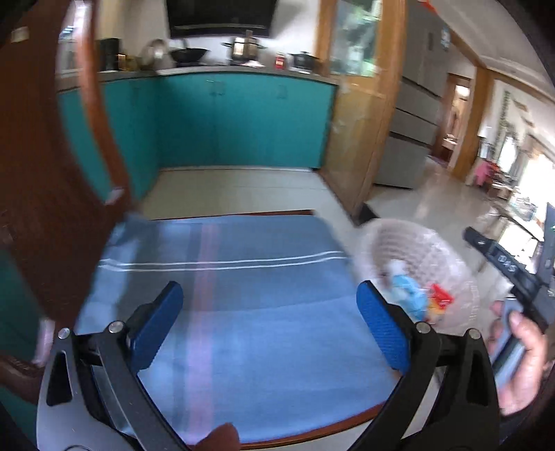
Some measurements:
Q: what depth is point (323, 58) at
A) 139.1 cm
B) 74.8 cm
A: A)
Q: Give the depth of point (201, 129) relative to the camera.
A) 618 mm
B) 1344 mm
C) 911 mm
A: B)
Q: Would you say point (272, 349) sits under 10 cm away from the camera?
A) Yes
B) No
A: B)
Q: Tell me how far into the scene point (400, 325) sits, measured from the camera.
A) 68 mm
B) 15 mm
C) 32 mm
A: A)
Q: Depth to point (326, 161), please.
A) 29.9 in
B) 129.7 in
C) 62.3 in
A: C)
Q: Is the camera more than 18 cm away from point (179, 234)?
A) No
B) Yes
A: B)
